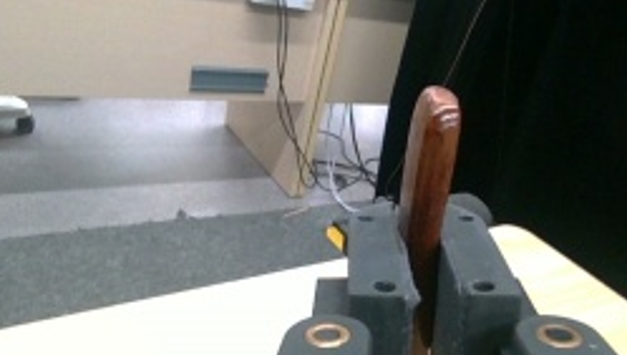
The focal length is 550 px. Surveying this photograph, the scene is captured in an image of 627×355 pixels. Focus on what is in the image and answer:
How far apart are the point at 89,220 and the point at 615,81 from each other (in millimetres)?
1322

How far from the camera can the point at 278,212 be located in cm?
163.4

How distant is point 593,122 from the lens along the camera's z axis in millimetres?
1280

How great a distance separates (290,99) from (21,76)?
0.654 m

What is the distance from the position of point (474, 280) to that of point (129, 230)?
142.5 centimetres

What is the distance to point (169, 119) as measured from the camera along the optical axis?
2.067m

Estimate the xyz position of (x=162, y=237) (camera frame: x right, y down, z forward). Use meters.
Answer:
(-0.380, 0.156, 1.413)

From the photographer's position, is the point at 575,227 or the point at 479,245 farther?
the point at 575,227

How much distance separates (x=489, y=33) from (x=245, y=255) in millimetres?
823

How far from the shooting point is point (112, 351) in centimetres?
32.5

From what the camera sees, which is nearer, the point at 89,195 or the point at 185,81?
the point at 185,81

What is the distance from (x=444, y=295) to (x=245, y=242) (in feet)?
4.610

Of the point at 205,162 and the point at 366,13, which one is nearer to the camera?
the point at 366,13

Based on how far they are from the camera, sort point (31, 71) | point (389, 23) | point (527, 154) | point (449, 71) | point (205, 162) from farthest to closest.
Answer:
point (205, 162), point (389, 23), point (527, 154), point (449, 71), point (31, 71)

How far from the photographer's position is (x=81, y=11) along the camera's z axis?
1230 mm

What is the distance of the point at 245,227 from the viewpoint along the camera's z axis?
5.036 ft

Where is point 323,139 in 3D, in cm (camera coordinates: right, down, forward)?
(4.1, -13.6, 202.4)

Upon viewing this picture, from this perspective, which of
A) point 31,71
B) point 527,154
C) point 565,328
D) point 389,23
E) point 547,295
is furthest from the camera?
point 389,23

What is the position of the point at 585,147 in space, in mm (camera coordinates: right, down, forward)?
(668, -75, 1298)

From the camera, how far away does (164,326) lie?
351mm

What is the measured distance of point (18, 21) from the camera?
3.900 ft

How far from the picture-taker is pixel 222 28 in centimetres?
138.5
